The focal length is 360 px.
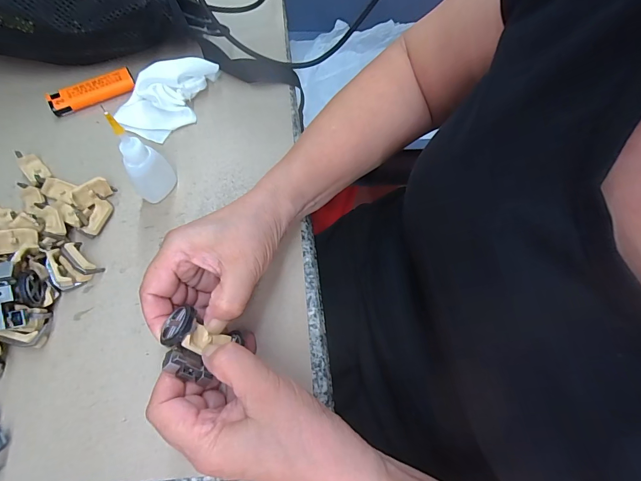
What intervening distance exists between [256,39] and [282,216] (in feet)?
0.803

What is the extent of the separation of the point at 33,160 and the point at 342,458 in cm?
35.3

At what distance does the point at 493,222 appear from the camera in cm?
18.7

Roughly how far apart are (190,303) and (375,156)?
191mm

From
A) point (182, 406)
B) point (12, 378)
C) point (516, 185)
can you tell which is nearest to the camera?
point (516, 185)

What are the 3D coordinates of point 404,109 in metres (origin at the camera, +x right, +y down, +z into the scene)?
(0.070, -0.110, 0.304)

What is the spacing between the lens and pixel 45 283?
266mm

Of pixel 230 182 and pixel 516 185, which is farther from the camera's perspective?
pixel 230 182

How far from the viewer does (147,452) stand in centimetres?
24.0

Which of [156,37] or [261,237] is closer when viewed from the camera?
[261,237]

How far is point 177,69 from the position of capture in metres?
0.338

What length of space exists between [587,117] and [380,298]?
0.223m

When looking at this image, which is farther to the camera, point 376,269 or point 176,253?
point 376,269

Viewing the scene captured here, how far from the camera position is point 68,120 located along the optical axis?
0.341 metres

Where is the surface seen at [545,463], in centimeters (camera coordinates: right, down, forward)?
(10.1, 10.0, 16.6)

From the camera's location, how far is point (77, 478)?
0.763ft

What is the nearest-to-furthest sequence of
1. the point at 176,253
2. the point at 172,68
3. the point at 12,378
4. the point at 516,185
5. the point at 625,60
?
the point at 625,60, the point at 516,185, the point at 176,253, the point at 12,378, the point at 172,68

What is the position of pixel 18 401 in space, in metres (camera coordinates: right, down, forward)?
(-0.213, 0.114, 0.247)

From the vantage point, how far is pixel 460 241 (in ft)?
0.677

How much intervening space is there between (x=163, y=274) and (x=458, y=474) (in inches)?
9.98

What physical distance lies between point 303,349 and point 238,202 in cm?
12.0

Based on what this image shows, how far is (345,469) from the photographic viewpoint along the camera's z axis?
0.194 m

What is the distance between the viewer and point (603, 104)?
0.147 m
